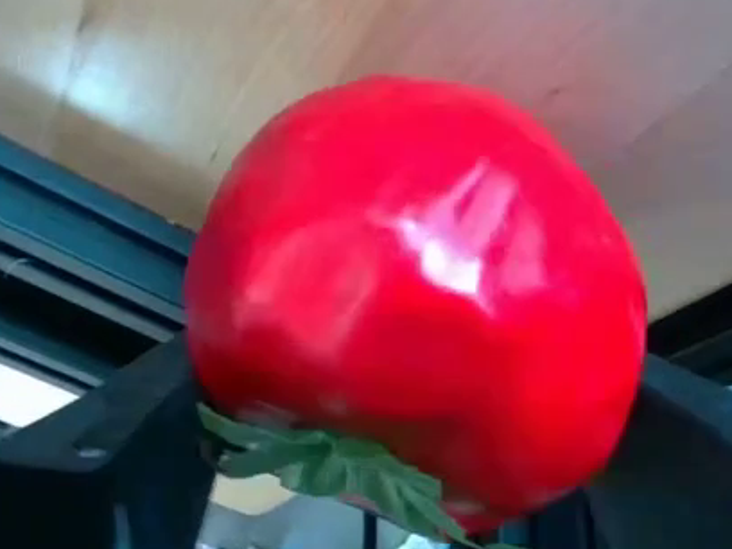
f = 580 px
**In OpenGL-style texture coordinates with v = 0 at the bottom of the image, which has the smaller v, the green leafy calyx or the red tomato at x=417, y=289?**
The green leafy calyx

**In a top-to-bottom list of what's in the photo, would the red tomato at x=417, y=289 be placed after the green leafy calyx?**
No

